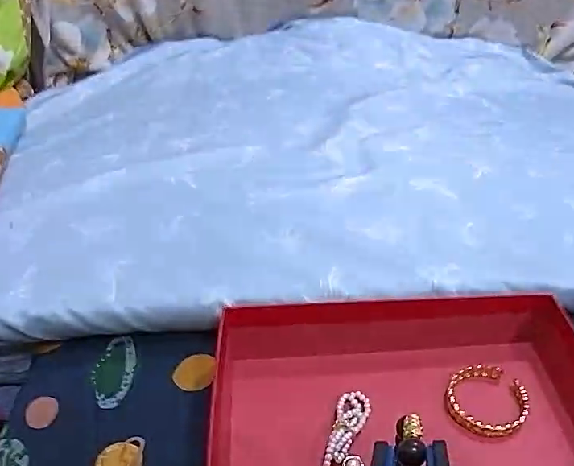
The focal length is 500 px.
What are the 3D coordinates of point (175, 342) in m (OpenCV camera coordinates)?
(-0.089, 0.081, 0.372)

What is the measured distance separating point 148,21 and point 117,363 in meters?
0.88

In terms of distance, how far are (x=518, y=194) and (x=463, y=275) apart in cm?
18.6

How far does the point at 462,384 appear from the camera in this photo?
31.5 cm

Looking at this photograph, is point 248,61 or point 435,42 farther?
point 435,42

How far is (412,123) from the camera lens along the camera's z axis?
0.67 meters

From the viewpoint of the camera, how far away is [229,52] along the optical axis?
952 mm

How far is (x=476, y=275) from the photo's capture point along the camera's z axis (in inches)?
14.50

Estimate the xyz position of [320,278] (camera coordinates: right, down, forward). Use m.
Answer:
(0.025, 0.034, 0.371)

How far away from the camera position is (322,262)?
1.268 ft

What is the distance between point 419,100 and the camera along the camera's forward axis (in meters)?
0.76

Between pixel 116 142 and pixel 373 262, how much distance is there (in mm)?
400

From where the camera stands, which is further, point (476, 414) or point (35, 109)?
point (35, 109)

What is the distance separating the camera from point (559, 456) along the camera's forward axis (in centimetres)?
25.6

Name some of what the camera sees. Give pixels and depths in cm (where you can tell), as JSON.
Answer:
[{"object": "red tray", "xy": [394, 319], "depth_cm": 33.2}, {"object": "gold open bangle", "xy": [488, 404]}, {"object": "light blue quilt", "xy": [345, 191], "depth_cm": 48.6}]

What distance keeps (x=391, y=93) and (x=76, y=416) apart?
65.4 cm

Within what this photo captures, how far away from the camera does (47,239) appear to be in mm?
430
